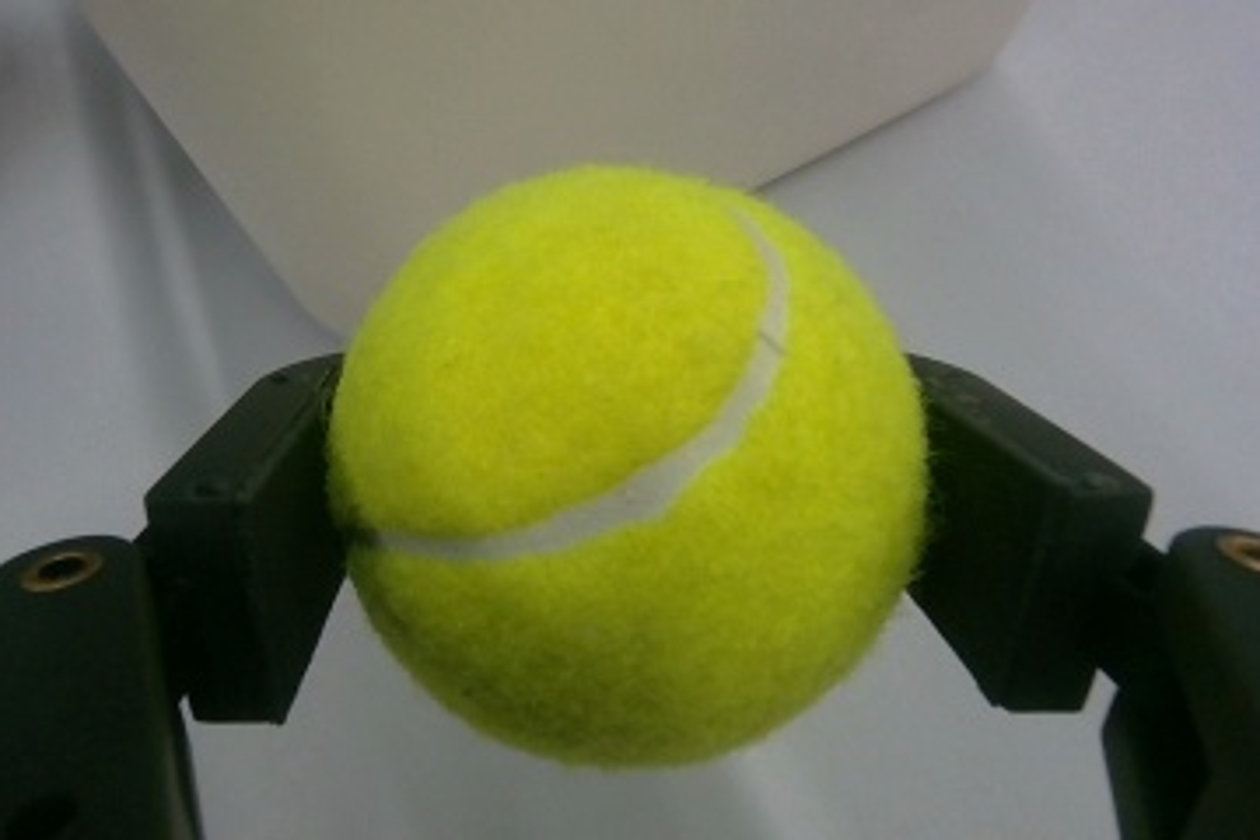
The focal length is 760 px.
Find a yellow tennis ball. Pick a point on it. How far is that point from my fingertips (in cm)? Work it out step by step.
Where the fingertips would meet: at (614, 478), depth ≈ 11.2 cm
Yellow tennis ball: at (631, 470), depth ≈ 6.7 cm
Ahead = object depth − fingertip depth = 6.7 − 11.2 = -4.5 cm
Right of the fingertips ≈ -0.2 cm
Down from the fingertips ≈ -0.4 cm
Total distance = √(ahead² + right² + down²) = √((-4.5)² + (-0.2)² + (-0.4)²) = 4.5 cm
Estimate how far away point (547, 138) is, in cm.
16.5
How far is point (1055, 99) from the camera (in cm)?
24.2
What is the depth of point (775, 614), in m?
0.07
